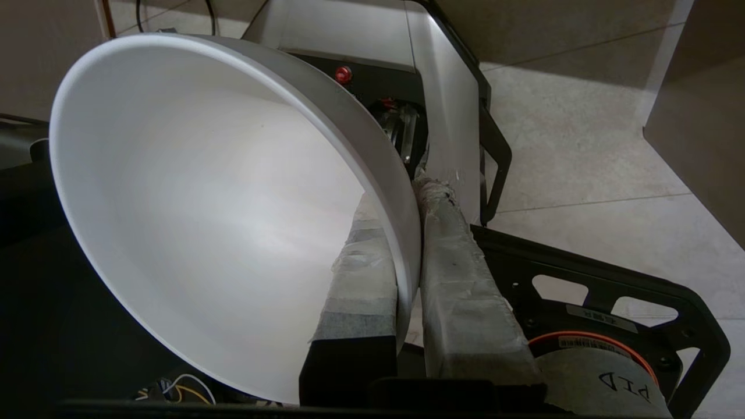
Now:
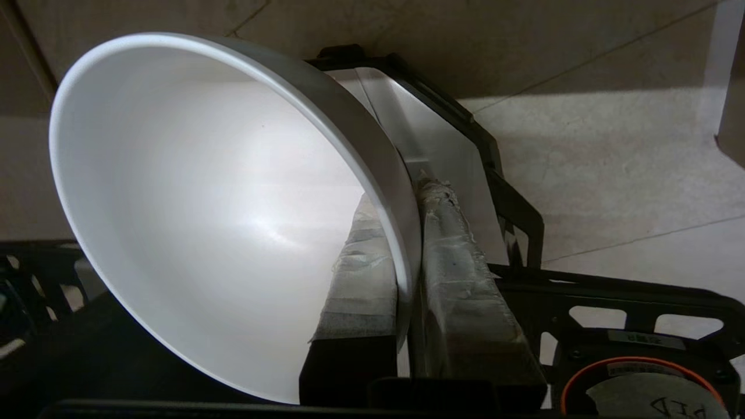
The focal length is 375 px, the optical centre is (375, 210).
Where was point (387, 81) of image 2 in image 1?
[427, 17]
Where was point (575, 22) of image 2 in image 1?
[567, 17]
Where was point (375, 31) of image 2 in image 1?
out of view
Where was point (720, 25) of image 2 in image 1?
[663, 44]
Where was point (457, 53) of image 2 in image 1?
[473, 20]
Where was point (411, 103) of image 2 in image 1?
[440, 38]
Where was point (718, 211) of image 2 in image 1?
[634, 190]
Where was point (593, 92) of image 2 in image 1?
[567, 76]
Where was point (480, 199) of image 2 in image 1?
[470, 128]
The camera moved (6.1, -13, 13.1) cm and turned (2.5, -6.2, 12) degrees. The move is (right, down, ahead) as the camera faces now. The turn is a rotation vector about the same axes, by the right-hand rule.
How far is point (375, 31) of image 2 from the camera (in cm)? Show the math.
Same point in image 1: out of view, so can't triangulate
Depth ≈ 61.5 cm
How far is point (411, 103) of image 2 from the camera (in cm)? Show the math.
Same point in image 1: (440, 38)
Lens distortion: small
Without the rotation = (440, 38) rotated by (-2.5, 6.2, -12) degrees = (445, 40)
Disparity in y = 40 − 103 = -63 px
Pixels from centre = 40 − 210 = -170 px
Depth = (focal length × move down − pixels from centre × move ahead) ÷ disparity = (375 × (-13) − (-170) × 13.1) ÷ (-63) = (-4875 − (-2227)) ÷ (-63) = -2648 ÷ (-63) = 42.0 cm
